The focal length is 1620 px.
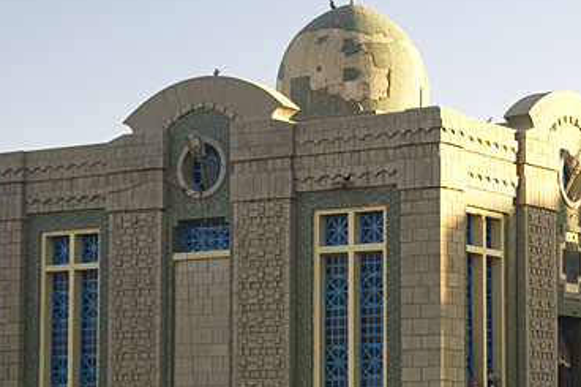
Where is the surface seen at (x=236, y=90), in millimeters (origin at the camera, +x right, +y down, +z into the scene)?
(-788, -1490, 23712)

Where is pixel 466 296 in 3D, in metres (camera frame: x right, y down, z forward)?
(2.38, 1.39, 21.89)

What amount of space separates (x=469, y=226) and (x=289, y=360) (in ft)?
10.2

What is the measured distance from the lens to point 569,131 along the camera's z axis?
24519 millimetres

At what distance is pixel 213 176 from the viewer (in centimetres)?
2398

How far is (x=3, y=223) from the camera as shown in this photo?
83.8ft

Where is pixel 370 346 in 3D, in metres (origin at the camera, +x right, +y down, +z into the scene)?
(1.08, 2.08, 21.98)

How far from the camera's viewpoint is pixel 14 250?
2532cm

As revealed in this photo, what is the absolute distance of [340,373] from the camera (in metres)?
22.2

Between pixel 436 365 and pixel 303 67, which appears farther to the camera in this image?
pixel 303 67

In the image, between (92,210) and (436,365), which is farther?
(92,210)

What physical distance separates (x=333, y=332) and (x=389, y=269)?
1.23 metres

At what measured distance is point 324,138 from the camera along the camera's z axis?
891 inches

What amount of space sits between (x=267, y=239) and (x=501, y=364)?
12.1ft

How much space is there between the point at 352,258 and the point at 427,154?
184 cm

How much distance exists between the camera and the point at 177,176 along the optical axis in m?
24.1

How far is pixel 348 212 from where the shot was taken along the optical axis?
882 inches

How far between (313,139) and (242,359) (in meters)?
3.23

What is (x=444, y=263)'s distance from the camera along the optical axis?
21.4 m

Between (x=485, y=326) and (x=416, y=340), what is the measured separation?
1377mm
